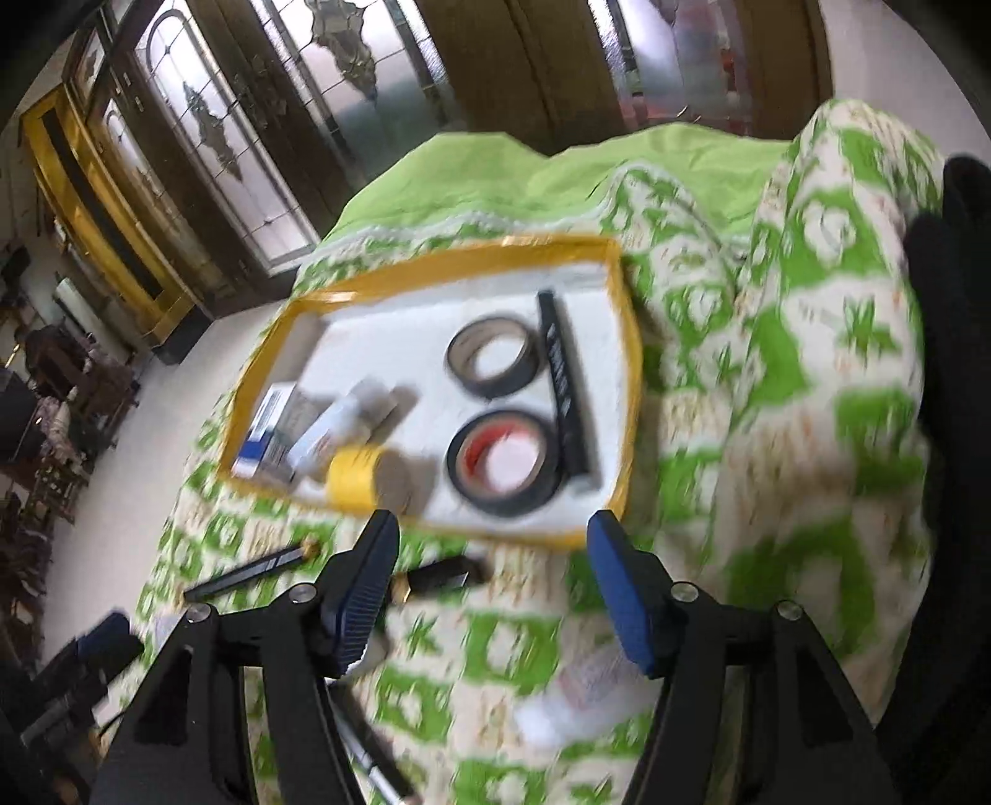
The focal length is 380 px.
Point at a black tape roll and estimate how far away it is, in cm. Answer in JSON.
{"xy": [493, 426], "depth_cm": 20.8}
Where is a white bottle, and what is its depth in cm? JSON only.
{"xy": [596, 691], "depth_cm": 11.1}
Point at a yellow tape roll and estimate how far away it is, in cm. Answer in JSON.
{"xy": [370, 476], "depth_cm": 18.4}
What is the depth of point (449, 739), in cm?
13.1
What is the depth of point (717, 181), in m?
0.267
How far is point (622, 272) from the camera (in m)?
0.224
